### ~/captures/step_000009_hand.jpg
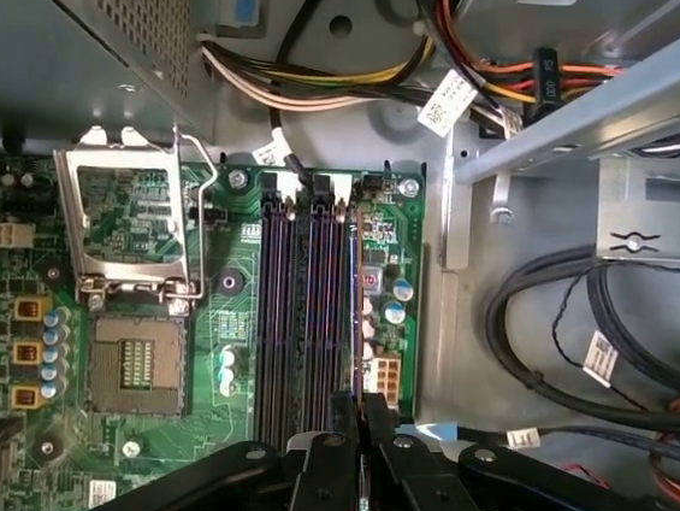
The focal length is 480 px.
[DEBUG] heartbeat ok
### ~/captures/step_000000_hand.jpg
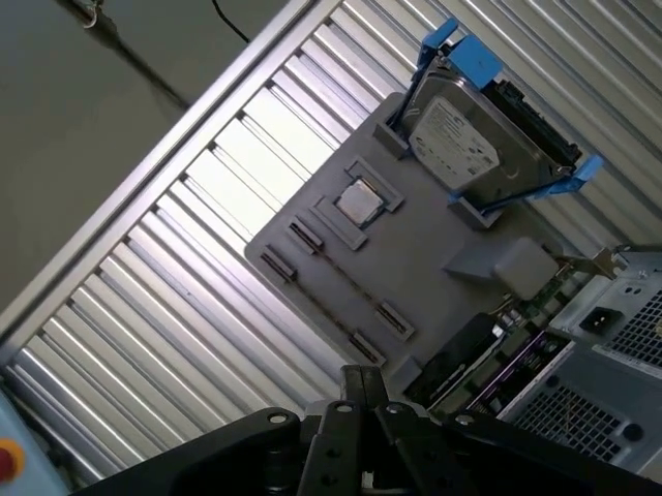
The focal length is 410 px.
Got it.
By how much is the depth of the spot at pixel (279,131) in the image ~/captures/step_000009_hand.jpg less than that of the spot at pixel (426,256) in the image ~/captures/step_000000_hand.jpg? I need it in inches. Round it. 7 in
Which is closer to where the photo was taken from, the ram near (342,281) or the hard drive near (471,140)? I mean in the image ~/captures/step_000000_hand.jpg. the hard drive
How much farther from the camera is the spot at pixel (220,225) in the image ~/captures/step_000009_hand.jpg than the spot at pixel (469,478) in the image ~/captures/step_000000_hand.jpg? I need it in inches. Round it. 5 in
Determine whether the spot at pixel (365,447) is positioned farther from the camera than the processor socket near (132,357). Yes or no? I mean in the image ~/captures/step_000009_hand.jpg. no
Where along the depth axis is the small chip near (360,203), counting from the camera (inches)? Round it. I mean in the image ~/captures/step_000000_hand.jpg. about 14 in
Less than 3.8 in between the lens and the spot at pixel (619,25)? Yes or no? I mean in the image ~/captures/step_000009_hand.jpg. no
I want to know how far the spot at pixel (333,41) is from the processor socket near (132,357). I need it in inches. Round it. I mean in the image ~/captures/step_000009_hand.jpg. about 6 in
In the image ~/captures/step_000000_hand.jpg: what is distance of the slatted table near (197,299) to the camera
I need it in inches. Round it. about 15 in
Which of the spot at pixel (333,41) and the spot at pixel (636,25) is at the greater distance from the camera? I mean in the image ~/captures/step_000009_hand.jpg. the spot at pixel (333,41)
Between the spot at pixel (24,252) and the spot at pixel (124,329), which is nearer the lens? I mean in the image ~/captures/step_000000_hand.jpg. the spot at pixel (124,329)
